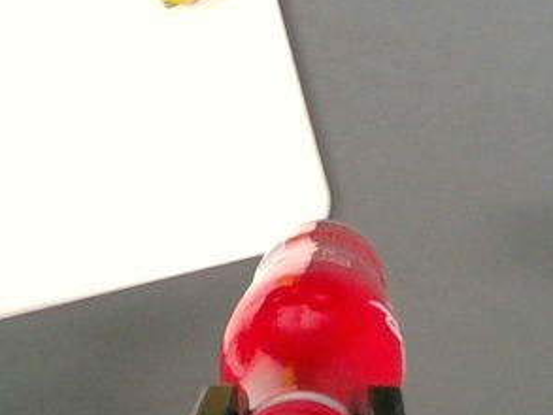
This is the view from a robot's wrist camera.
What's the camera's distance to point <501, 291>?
0.512 metres.
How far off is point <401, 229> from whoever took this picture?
0.511 metres.
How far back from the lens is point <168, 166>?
0.525 metres.
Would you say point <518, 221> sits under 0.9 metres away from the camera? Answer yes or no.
Yes.
